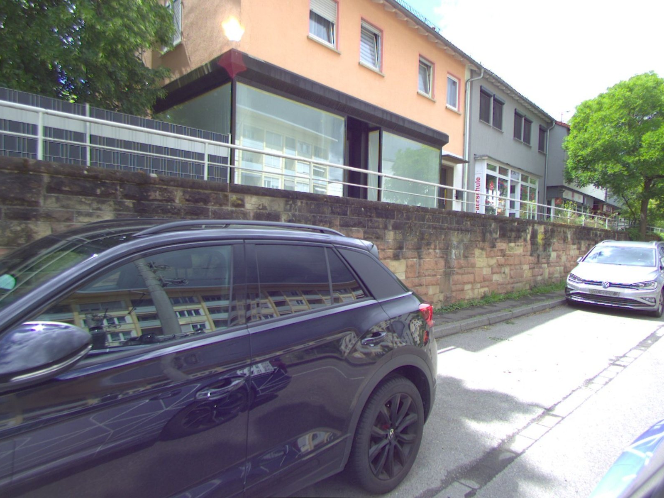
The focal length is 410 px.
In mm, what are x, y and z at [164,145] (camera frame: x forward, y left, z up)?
(6922, 2896, 1708)

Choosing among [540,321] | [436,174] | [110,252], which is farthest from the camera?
[436,174]

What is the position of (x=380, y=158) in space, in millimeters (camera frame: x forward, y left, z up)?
(11438, -1322, 2395)

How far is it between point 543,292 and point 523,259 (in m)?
1.16

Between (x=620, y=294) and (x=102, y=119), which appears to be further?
(x=620, y=294)

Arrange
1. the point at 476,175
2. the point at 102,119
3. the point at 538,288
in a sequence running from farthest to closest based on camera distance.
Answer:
the point at 476,175
the point at 538,288
the point at 102,119

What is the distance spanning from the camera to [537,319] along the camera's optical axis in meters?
7.99

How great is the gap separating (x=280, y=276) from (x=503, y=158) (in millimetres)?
18285

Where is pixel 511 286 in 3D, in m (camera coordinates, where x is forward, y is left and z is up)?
(9.94, -4.18, -0.83)

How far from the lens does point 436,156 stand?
13896mm

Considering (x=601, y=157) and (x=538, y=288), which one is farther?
(x=601, y=157)

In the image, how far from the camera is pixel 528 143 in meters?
21.2

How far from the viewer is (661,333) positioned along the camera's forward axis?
724 cm

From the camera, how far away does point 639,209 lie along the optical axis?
2371cm

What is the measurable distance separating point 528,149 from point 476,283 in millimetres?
15297

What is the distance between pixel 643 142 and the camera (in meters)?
17.3

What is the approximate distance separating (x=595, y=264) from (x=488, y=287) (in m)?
2.80

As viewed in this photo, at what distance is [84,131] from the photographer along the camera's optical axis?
5962mm

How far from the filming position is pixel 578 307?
971 centimetres

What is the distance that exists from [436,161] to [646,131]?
10098mm

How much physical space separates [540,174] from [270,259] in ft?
74.9

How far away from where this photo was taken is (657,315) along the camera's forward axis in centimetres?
902

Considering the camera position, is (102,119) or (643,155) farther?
(643,155)
